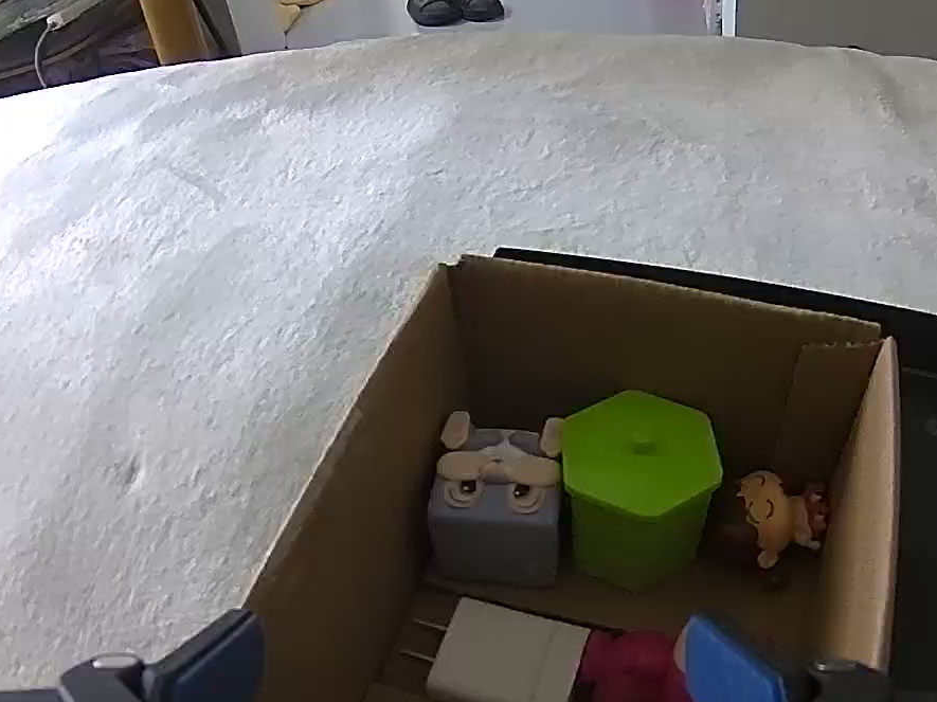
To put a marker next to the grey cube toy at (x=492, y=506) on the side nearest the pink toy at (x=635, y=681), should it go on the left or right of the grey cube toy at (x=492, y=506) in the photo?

Right.

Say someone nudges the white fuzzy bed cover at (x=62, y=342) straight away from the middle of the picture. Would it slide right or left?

Left.

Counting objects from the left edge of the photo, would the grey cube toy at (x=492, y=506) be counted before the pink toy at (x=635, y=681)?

Yes.

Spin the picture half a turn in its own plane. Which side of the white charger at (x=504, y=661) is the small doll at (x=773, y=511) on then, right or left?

Left.

